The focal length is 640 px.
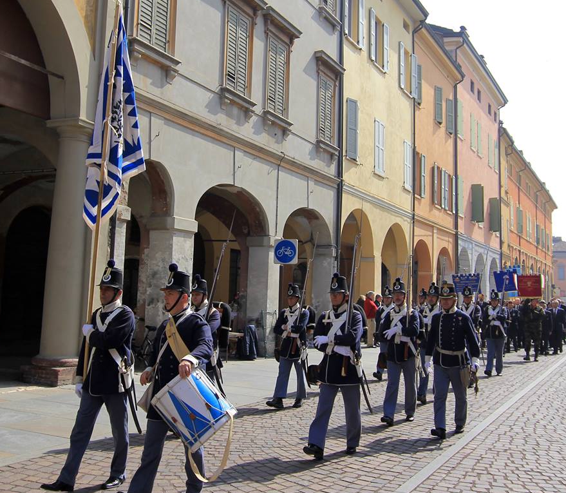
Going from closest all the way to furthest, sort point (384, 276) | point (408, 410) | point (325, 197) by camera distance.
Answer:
point (408, 410)
point (325, 197)
point (384, 276)

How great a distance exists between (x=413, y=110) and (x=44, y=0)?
19332mm

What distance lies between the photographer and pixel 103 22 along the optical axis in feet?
37.9

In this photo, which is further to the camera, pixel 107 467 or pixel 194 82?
pixel 194 82

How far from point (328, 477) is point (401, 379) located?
834 cm

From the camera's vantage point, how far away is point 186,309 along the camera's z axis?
558 cm

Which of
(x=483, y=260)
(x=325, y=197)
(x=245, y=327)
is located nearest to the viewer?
(x=245, y=327)

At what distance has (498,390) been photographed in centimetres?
1285

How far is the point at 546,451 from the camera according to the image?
24.4 feet

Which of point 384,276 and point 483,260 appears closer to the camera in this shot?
point 384,276

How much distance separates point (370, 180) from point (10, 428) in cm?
1715

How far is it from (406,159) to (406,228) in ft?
9.40

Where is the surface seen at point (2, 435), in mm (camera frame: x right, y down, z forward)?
(-3122, 2106, 7141)

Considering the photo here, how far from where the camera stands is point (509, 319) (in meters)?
20.8

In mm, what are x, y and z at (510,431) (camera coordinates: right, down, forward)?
(3034, 2467, 8513)

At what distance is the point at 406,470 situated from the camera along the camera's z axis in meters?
6.48

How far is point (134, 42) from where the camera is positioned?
12.1 meters

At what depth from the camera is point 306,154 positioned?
61.3ft

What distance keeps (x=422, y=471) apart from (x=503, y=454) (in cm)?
137

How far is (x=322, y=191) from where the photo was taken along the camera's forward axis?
19.6 meters

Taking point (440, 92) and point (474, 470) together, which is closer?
point (474, 470)

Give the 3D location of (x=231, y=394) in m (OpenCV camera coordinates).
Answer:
(-0.87, 2.49, 10.80)

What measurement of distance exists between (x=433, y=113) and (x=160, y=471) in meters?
26.4
